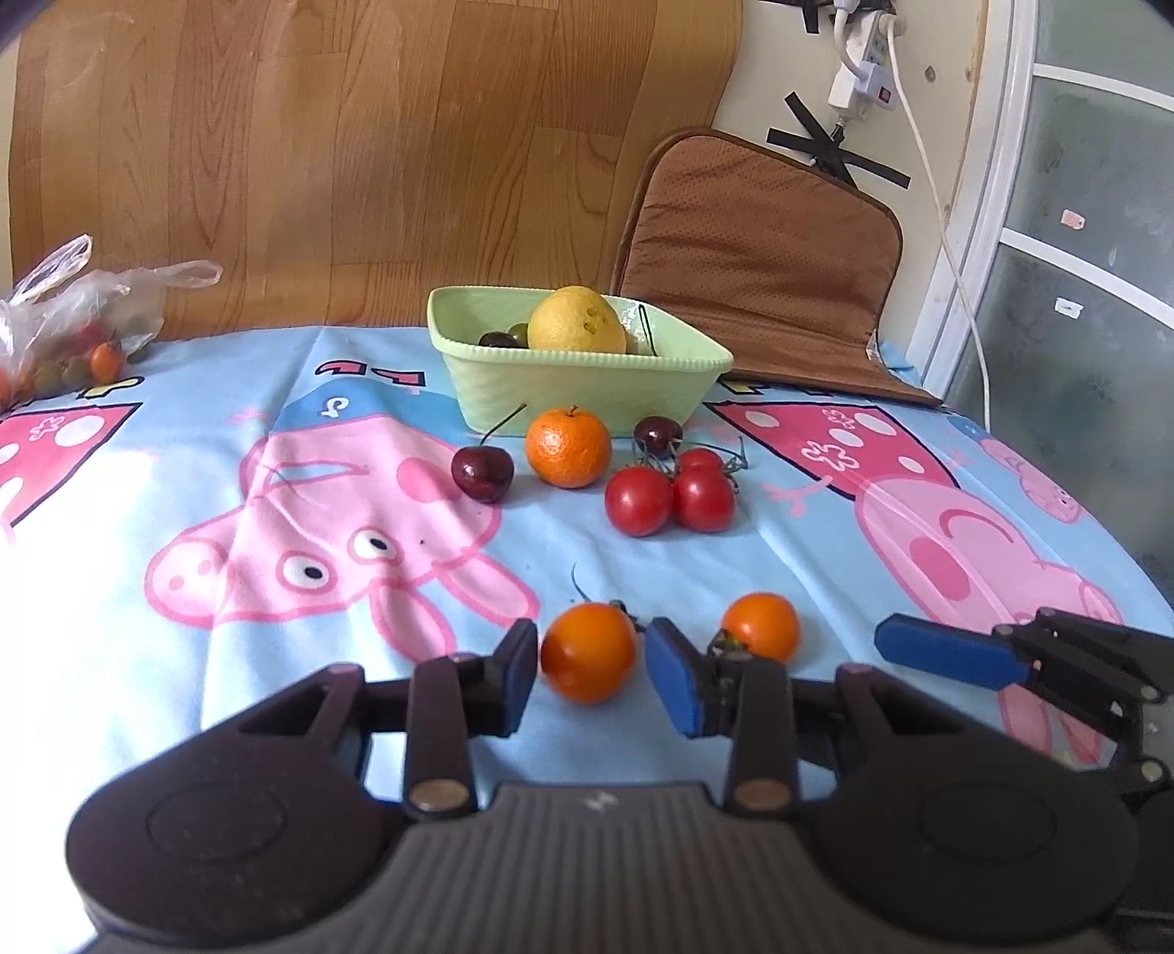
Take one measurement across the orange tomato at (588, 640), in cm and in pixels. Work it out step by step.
True span ~ 3.1 cm
Opposite edges: (588, 602), (588, 705)
Apparent span = 705 - 602 = 103 px
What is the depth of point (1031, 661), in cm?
14.0
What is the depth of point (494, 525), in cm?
22.8
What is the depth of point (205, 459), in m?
0.226
